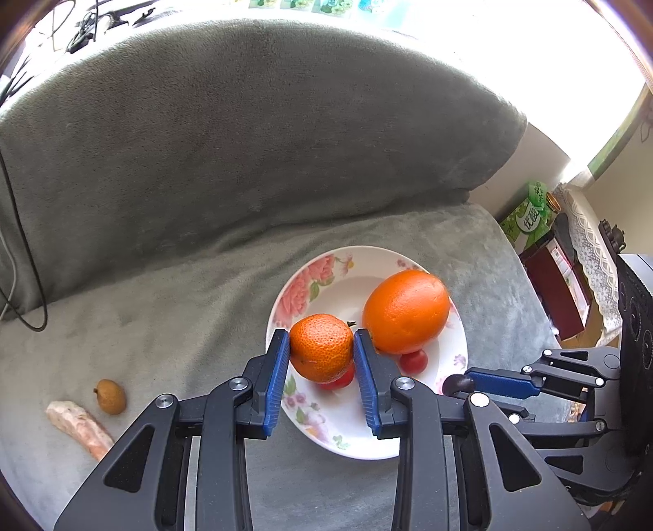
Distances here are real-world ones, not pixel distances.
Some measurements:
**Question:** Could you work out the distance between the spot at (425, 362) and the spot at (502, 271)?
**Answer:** ~22.2 centimeters

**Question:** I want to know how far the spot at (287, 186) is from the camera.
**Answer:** ~21.4 centimeters

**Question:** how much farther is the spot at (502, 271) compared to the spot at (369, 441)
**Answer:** ~15.0 centimeters

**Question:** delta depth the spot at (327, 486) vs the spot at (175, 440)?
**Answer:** ~9.3 centimeters

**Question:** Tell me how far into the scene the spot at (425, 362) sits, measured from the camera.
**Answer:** ~19.5 centimeters

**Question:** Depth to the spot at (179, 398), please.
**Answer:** ~15.5 centimeters

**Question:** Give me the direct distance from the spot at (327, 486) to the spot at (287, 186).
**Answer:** ~26.0 centimeters

